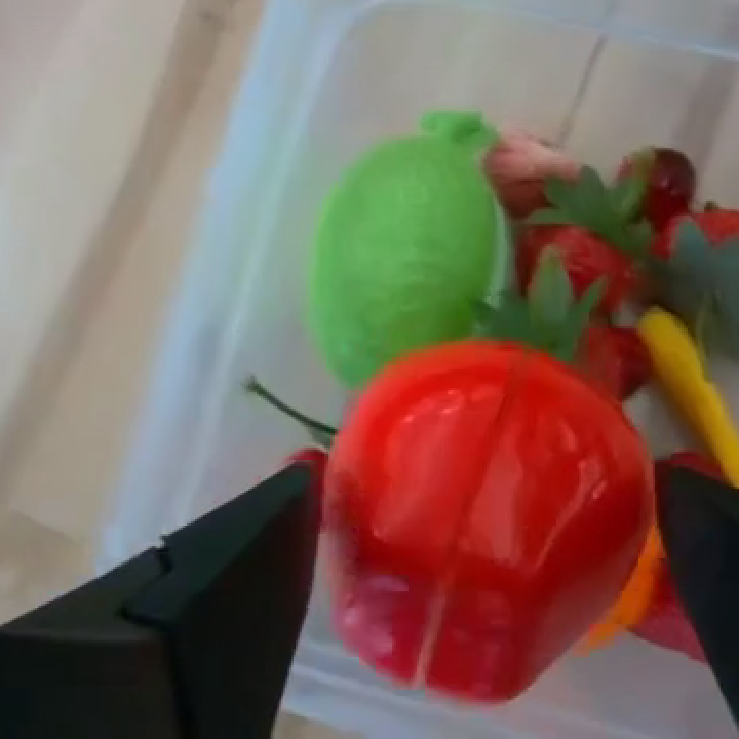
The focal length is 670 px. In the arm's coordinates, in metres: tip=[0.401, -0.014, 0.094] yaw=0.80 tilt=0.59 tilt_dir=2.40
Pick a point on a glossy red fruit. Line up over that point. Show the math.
Glossy red fruit: pixel (467, 444)
Where the gripper would land: (492, 494)
Gap right in the image ≈ -0.004 m
Gap up in the image ≈ 0.006 m
Image right, in the arm's axes = (cos(yaw), sin(yaw)) = (cos(0.80), sin(0.80)) = (0.697, 0.717)
Image up, in the arm's axes = (-sin(yaw), cos(yaw)) = (-0.717, 0.697)
Move = gap right × image right + gap up × image up = -0.004 × (0.697, 0.717) + 0.006 × (-0.717, 0.697) = (-0.007, 0.001) m
New position = tip + move = (0.401, -0.014) + (-0.007, 0.001) = (0.394, -0.013) m
Distance to move = √((-0.007)² + 0.001²) = 0.007 m
Lined up already (within 0.02 m)? 0.007 < 0.02, so yes
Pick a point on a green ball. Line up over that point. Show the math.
Green ball: pixel (407, 245)
Where the gripper would land: (492, 494)
Gap right in the image ≈ -0.016 m
Gap up in the image ≈ 0.058 m
Image right, in the arm's axes = (cos(yaw), sin(yaw)) = (cos(0.80), sin(0.80)) = (0.697, 0.717)
Image up, in the arm's axes = (-sin(yaw), cos(yaw)) = (-0.717, 0.697)
Move = gap right × image right + gap up × image up = -0.016 × (0.697, 0.717) + 0.058 × (-0.717, 0.697) = (-0.053, 0.029) m
New position = tip + move = (0.401, -0.014) + (-0.053, 0.029) = (0.348, 0.015) m
Distance to move = √((-0.053)² + 0.029²) = 0.060 m
Lined up already (within 0.02 m)? 0.060 ≥ 0.02, so no
